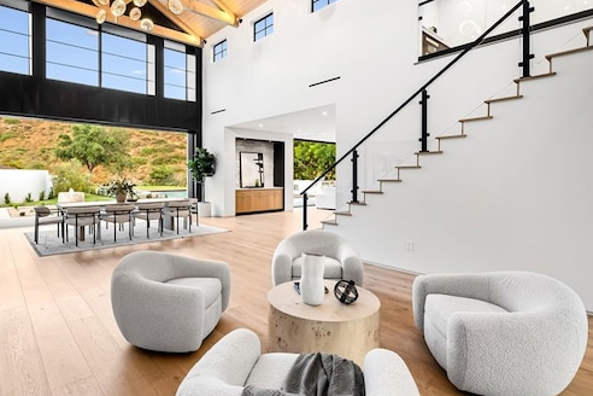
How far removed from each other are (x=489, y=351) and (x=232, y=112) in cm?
876

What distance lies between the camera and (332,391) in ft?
4.30

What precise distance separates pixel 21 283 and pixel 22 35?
277 inches

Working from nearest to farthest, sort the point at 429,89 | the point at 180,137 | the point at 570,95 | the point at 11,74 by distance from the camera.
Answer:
the point at 570,95 → the point at 429,89 → the point at 11,74 → the point at 180,137

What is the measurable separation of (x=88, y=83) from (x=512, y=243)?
32.2 feet

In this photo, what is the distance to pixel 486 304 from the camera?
257cm

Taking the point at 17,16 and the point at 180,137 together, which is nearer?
the point at 17,16

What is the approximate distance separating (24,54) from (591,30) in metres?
10.5

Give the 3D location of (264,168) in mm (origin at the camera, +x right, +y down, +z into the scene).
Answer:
(-1180, -1067, 11779)

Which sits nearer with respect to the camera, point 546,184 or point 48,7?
point 546,184

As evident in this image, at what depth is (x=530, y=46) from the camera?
4177 millimetres

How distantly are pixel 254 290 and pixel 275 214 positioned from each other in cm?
747

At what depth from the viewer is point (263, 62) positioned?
853 centimetres

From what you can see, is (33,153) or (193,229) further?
(33,153)

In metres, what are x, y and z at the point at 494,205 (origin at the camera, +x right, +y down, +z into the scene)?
(2.17, 0.07, 3.99)

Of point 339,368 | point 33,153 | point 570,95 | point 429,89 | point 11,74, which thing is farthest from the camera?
point 33,153

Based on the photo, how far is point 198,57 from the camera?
10.6 meters

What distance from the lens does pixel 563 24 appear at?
4.05m

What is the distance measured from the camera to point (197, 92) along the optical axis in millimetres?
10621

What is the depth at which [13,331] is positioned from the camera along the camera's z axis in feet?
8.66

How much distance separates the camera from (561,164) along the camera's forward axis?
11.7 feet

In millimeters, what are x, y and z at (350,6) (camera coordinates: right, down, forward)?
(1017, -3734, 6466)

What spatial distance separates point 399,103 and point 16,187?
36.7 feet
